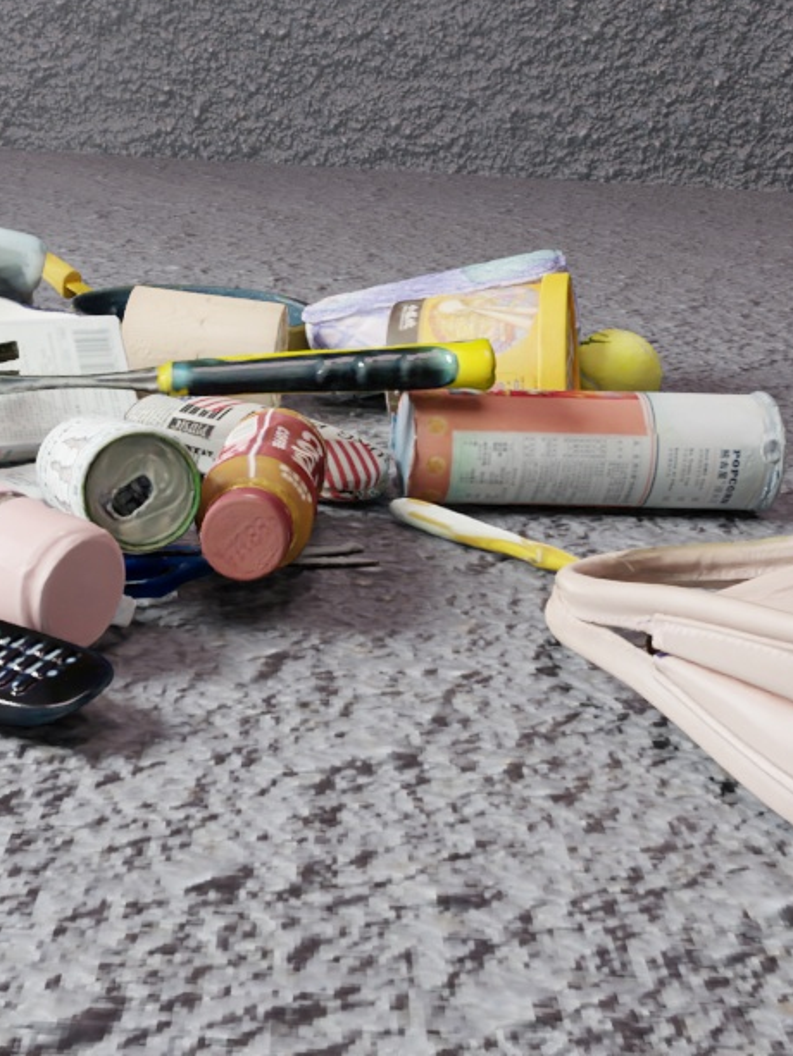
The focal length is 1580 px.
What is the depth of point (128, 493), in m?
0.730
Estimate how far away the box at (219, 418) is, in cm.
92.8
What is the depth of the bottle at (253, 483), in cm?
77.8
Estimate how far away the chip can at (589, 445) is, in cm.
91.0
